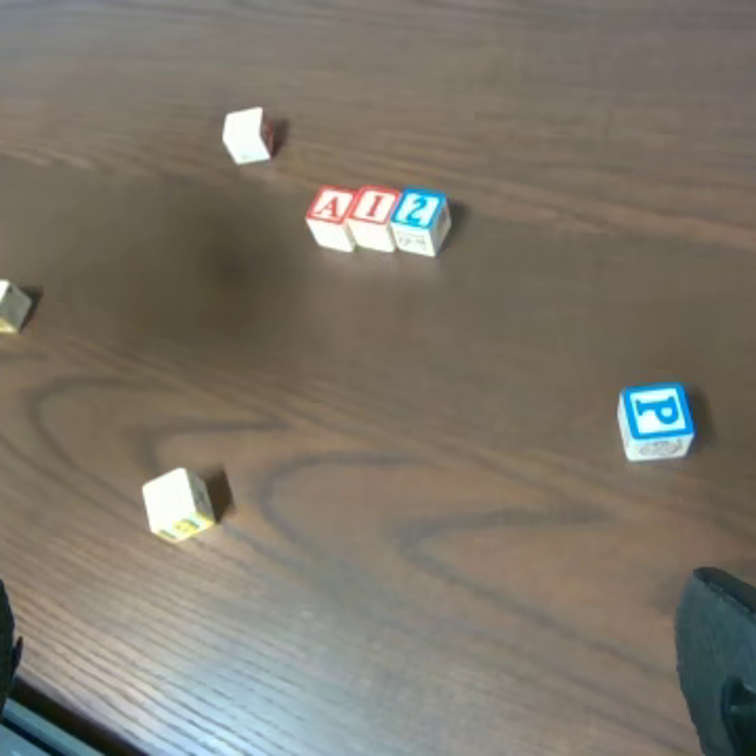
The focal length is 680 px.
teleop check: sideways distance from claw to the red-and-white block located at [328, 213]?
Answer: left: 7 millimetres
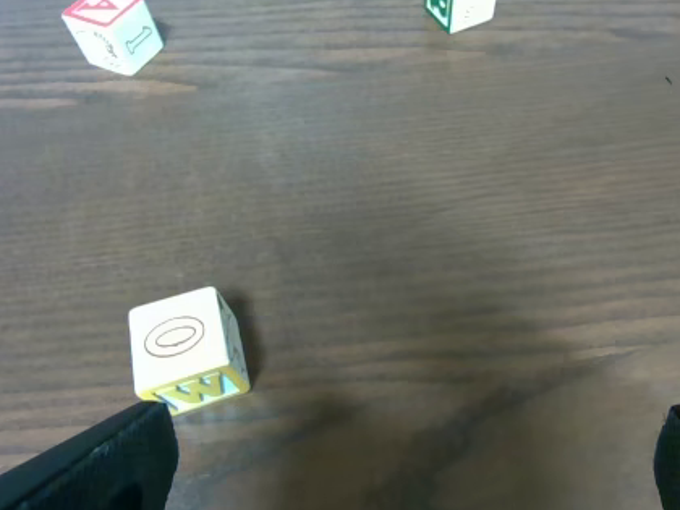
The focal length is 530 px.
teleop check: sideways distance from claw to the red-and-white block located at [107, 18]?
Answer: left: 153 millimetres
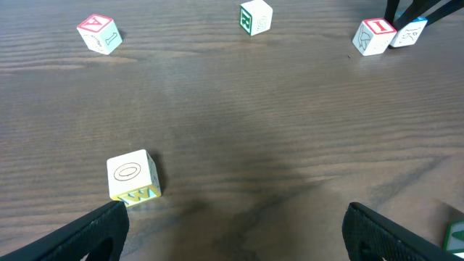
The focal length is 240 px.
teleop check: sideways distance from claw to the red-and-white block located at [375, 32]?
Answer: right: 162 millimetres
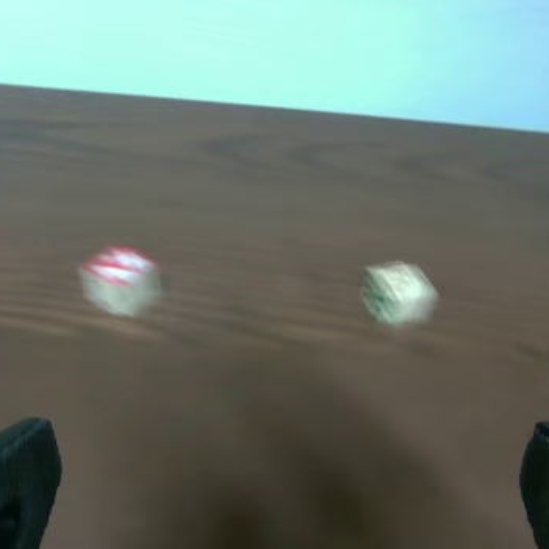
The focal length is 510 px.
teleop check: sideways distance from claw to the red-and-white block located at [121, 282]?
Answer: left: 106 millimetres
